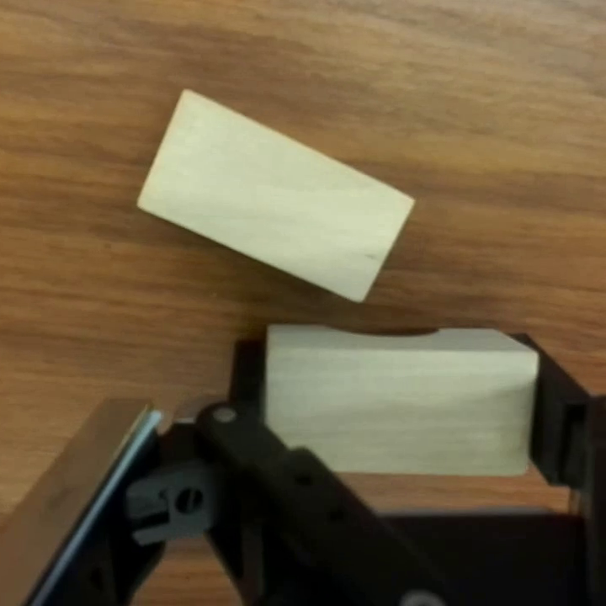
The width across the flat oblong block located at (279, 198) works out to 1.2 inches.
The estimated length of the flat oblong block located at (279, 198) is 2.4 inches.
